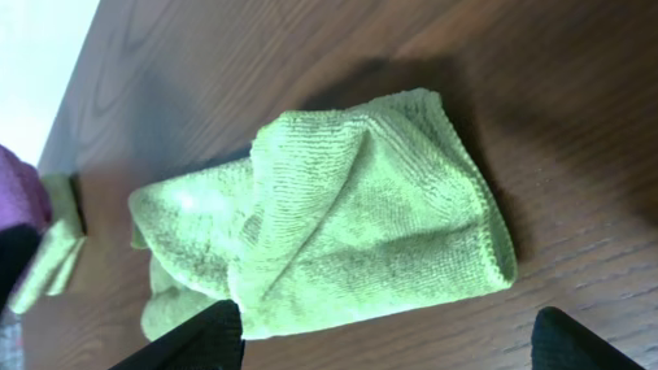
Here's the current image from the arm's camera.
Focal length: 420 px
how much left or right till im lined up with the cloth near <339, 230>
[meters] Left 0.022 m
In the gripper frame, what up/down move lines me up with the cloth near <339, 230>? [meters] Down 0.030 m
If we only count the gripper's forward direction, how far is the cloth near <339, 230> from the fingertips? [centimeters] Approx. 9.7 cm
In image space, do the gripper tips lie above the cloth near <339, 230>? No
